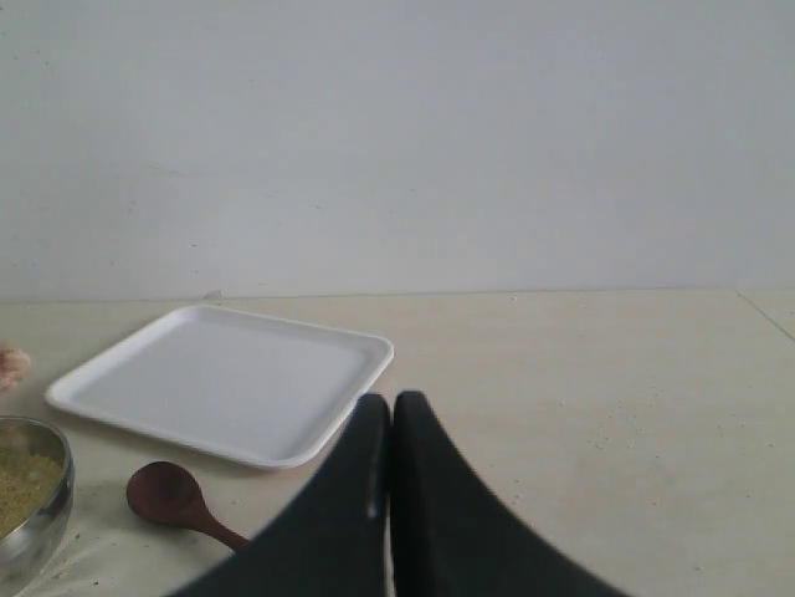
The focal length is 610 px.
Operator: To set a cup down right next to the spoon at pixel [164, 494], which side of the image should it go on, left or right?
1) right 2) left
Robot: 2)
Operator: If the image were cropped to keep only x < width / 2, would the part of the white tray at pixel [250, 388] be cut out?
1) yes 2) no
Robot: 2)
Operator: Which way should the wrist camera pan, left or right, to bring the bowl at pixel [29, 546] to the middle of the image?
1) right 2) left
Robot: 2)
